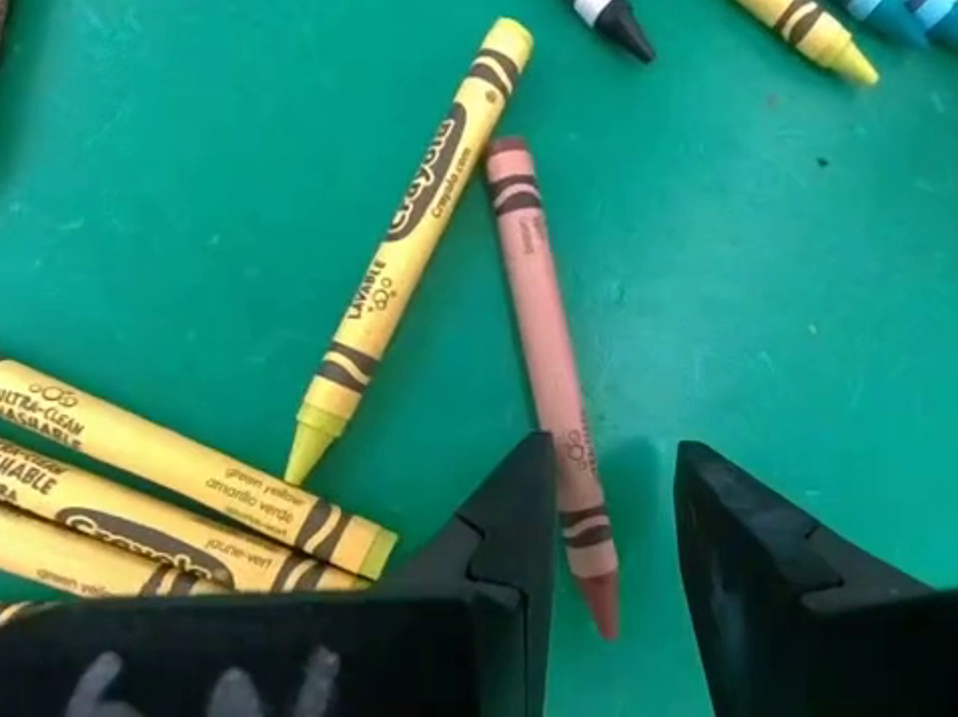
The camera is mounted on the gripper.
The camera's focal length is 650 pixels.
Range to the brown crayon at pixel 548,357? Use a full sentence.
The estimated depth of the brown crayon at pixel 548,357 from the camera is 11.6 centimetres.

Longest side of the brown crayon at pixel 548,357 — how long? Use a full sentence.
The longest visible dimension of the brown crayon at pixel 548,357 is 9.1 centimetres.

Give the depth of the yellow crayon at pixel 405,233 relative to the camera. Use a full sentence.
From where the picture was taken, the yellow crayon at pixel 405,233 is about 11.2 centimetres away.

